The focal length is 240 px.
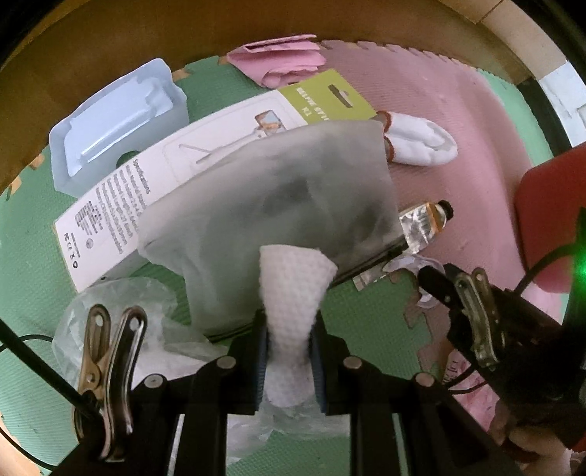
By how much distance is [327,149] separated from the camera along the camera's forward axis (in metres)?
0.118

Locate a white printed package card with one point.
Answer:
[140, 192]

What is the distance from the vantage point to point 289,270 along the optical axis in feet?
0.363

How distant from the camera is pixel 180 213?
0.096 m

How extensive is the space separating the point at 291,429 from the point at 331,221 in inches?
5.53

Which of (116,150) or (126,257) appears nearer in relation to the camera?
(126,257)

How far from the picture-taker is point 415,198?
0.630 ft

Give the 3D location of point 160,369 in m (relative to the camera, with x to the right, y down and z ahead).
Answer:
(-0.066, 0.064, 0.092)

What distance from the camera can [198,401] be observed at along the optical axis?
0.054 metres

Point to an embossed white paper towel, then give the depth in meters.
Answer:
(292, 293), 0.110 meters

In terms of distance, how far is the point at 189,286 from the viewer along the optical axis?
0.112 metres

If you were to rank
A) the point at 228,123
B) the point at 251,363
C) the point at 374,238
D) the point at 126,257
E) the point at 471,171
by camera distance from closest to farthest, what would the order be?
the point at 251,363, the point at 126,257, the point at 228,123, the point at 374,238, the point at 471,171

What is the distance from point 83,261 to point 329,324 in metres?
0.162

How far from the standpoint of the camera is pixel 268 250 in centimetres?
11.3

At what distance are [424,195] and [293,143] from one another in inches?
5.82

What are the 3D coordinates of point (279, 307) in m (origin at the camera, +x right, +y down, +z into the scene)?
(-0.006, 0.033, 0.109)

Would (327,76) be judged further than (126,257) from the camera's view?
Yes

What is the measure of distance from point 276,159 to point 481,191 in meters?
0.267

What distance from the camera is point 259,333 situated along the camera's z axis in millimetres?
96
